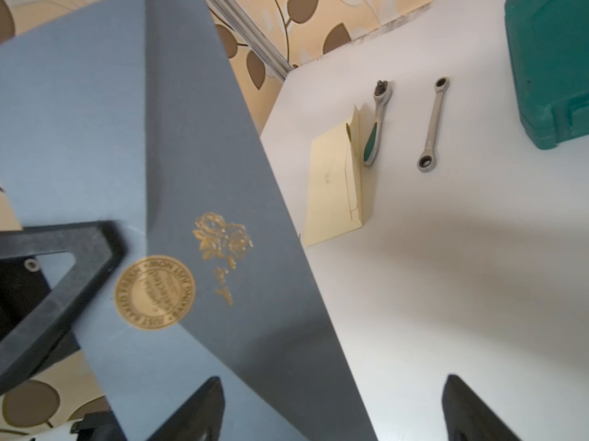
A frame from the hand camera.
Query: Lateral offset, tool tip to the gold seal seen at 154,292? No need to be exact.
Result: 3 in left
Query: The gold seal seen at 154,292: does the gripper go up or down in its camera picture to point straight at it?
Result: up
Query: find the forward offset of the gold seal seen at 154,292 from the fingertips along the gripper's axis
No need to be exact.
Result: 1 in
